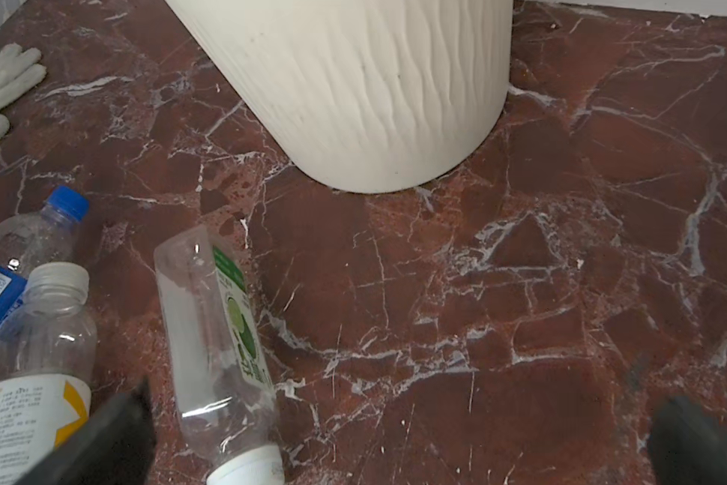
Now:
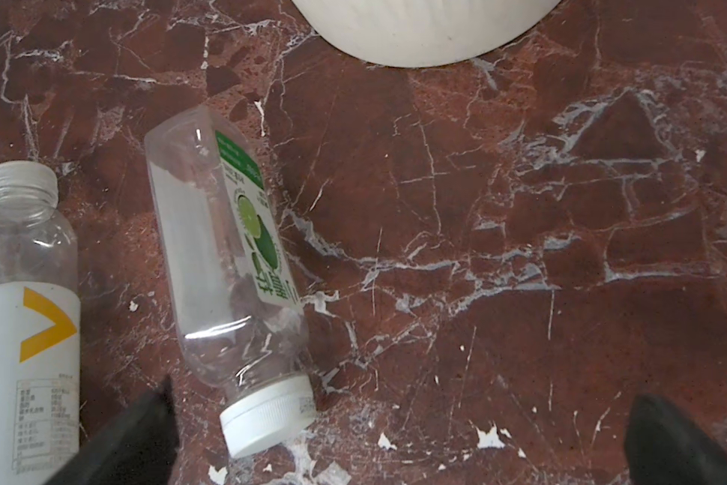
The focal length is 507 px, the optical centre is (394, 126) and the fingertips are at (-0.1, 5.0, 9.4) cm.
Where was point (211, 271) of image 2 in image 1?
[199, 363]
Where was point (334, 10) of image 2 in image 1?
[308, 151]
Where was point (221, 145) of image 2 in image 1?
[216, 256]
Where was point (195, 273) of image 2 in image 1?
[188, 364]
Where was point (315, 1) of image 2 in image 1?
[293, 143]
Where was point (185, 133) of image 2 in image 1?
[184, 245]
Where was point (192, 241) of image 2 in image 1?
[187, 337]
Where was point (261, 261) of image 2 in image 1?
[244, 351]
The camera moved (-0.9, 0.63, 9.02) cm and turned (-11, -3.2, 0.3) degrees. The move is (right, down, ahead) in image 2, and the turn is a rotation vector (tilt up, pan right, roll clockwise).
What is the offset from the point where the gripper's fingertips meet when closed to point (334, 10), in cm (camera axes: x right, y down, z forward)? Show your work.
Same point in image 1: (308, 151)
Lens distortion: small, but non-square pixels can throw off triangulation
Estimated depth ~ 28.4 cm
Right of the camera ~ -3.3 cm
Down from the camera ~ -6.1 cm
From the fingertips = (right, down, depth) - fingertips = (-3.3, -6.1, 28.4) - (-0.1, 5.0, 9.4) = (-3.2, -11.1, 19.0) cm
Is that point where the fingertips would close? no
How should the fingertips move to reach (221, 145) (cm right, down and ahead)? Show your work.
Same point in image 1: (216, 256)
Lens distortion: small
With the camera's turn undone = (216, 256) rotated by (11, 3.2, -0.3) degrees = (252, 155)
Disparity in x = 252 - 221 = 31 px
Pixels from centre = 252 - 394 = -142 px
Depth = (focal length * move right - pixels from centre * move ahead) / disparity = (507 * (-0.9) - (-142) * 9.02) / 31 = (-456.3 - (-1280.84)) / 31 = 824.54 / 31 = 26.6 cm
Right of the camera = (x - centre x) * depth / focal length = (221 - 394) * 26.6 / 507 = -9.1 cm
Down from the camera = (y - centre y) * depth / focal length = (145 - 126) * 26.6 / 507 = 1.0 cm
From the fingertips = (right, down, depth) - fingertips = (-9.1, 1.0, 26.6) - (-0.1, 5.0, 9.4) = (-9.0, -4.0, 17.2) cm
Is that point where the fingertips would close? no
